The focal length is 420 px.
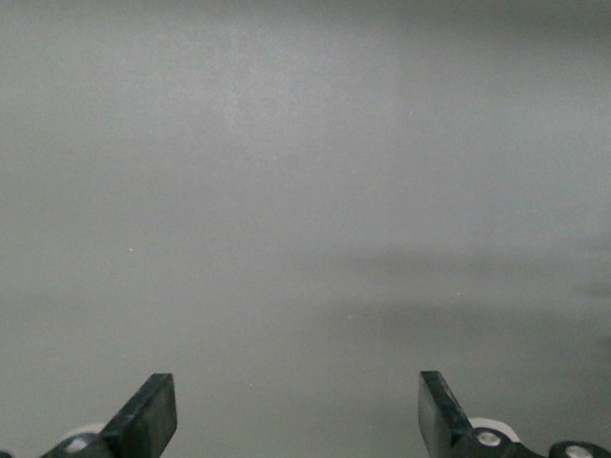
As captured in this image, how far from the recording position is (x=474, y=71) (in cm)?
52.6

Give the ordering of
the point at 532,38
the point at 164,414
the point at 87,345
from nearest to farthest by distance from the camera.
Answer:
the point at 164,414
the point at 532,38
the point at 87,345

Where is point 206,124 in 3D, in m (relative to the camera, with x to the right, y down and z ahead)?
(-0.130, -0.138, 0.561)

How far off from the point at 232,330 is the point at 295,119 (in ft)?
1.025

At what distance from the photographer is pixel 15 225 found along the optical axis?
23.80 inches

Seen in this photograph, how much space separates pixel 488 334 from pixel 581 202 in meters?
0.222

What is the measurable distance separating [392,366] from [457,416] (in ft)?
1.712

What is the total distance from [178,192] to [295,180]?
0.162 m

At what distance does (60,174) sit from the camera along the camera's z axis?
587mm

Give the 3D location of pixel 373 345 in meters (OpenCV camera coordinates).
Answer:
(0.099, 0.170, 0.601)

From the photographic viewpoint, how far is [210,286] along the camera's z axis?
0.601 meters

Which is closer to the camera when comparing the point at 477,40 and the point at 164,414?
the point at 164,414

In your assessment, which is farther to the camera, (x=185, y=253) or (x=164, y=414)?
(x=185, y=253)

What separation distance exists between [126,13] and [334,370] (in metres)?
0.557

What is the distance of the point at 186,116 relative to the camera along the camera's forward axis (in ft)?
1.840

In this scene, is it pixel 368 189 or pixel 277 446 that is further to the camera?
pixel 277 446

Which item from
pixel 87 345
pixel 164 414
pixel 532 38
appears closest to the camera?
pixel 164 414

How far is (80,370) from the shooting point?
64.0cm

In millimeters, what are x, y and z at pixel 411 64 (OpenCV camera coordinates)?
(135, -209, 530)

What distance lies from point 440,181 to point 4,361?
69.6 centimetres

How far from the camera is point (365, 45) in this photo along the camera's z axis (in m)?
0.530

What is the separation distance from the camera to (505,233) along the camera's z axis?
22.01 inches

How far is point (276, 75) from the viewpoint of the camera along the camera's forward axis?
1.785 ft
